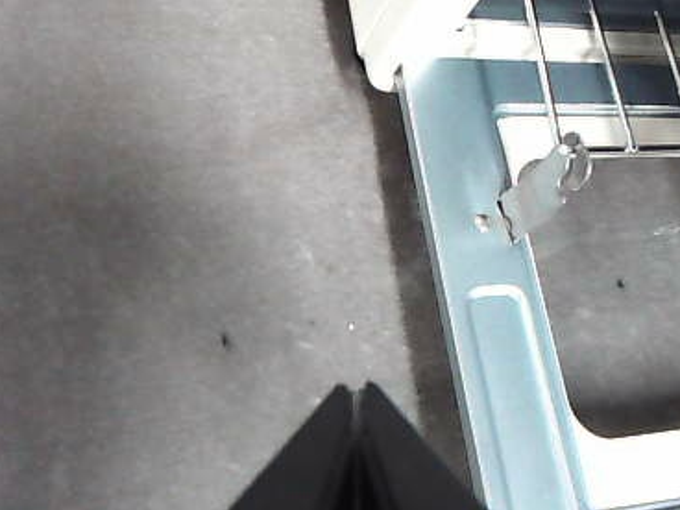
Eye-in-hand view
Q1. I need to know which is nearer the camera, the spot at pixel (562, 163) or the spot at pixel (170, 45).
(A) the spot at pixel (562, 163)
(B) the spot at pixel (170, 45)
A1. A

Q2. The spot at pixel (429, 311) is how far from the camera?
(A) 19.0 cm
(B) 12.6 cm
(C) 28.6 cm
(D) 43.0 cm
A2. C

Q3. Which one is more distant from the lens: the spot at pixel (621, 449) or the spot at pixel (109, 95)?
(A) the spot at pixel (109, 95)
(B) the spot at pixel (621, 449)
A3. A

